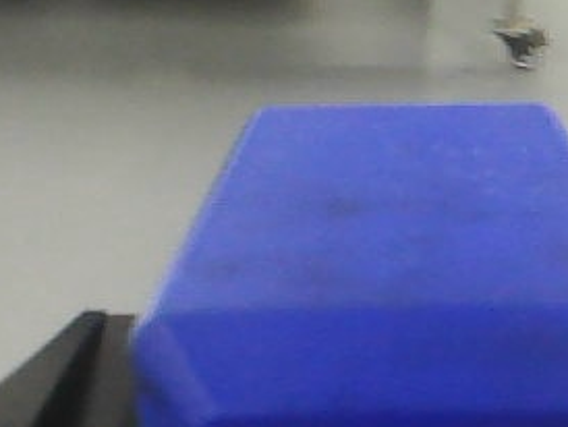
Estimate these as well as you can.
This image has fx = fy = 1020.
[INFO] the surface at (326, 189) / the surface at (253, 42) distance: 229.8 cm
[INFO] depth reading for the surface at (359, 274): 9.3 cm
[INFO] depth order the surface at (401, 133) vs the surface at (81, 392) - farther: the surface at (401, 133)
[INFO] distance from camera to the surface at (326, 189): 10.9 cm
